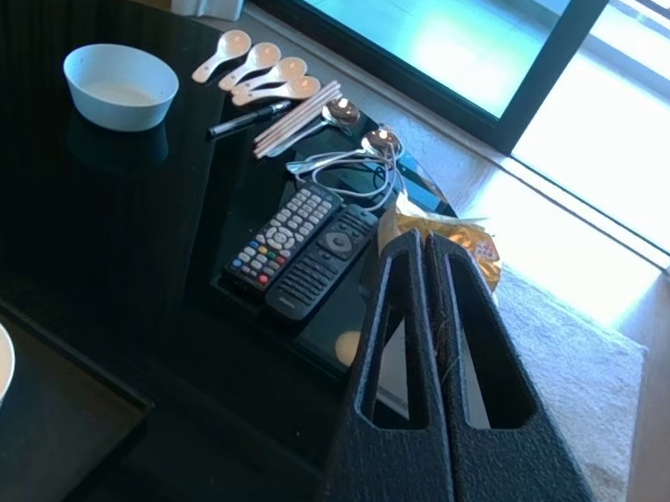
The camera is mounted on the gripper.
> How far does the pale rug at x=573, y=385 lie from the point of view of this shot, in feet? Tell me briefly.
The pale rug at x=573, y=385 sits 4.1 ft from the camera.
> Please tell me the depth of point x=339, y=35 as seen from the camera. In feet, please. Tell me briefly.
The camera is separated from point x=339, y=35 by 6.3 ft.
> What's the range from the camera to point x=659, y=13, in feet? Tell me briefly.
The distance between the lens and point x=659, y=13 is 6.3 ft.
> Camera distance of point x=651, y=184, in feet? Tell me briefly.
Point x=651, y=184 sits 6.4 ft from the camera.
